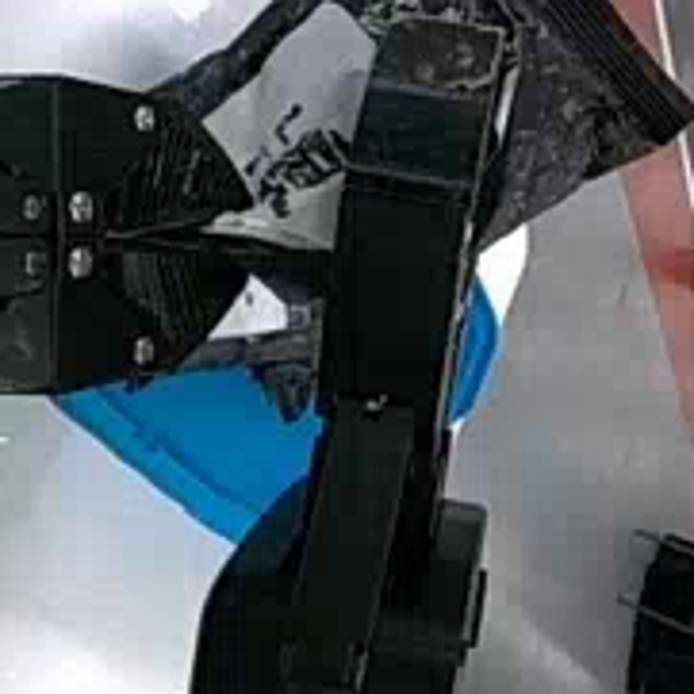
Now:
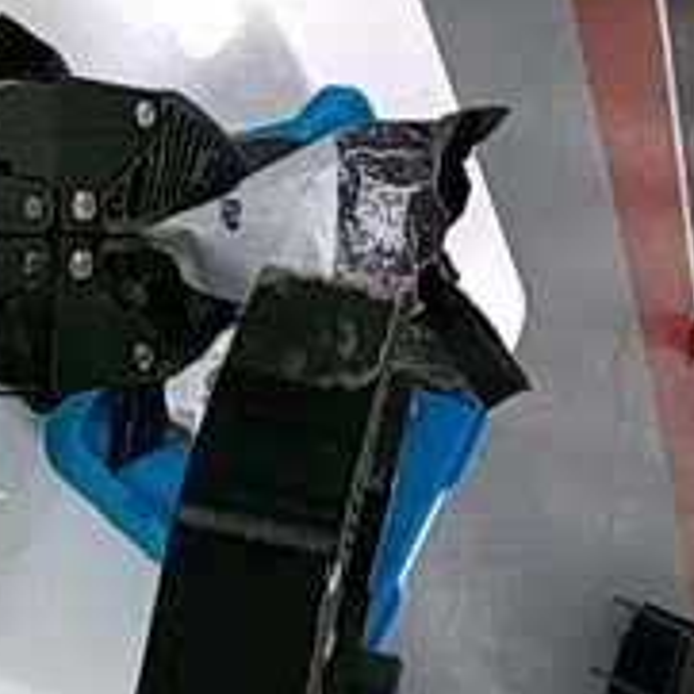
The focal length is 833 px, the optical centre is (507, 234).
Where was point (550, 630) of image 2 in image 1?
[575, 567]
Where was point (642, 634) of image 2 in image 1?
[665, 564]
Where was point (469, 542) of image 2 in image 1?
[490, 486]
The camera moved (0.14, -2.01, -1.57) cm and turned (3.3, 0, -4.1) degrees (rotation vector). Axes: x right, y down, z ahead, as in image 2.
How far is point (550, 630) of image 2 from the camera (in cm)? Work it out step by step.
Same point in image 1: (575, 567)
Lens distortion: small
With the camera's turn undone = (575, 567) rotated by (-3.3, 0, 4.1) degrees = (550, 628)
Disparity in y = 628 - 630 = -2 px, too small to triangulate
Estimated depth ≈ 342.0 cm
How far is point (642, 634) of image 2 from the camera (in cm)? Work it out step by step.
Same point in image 1: (665, 564)
Lens distortion: small
With the camera's turn undone = (665, 564) rotated by (-3.3, 0, 4.1) degrees = (643, 632)
Disparity in y = 632 - 634 = -2 px, too small to triangulate
Estimated depth ≈ 422.5 cm
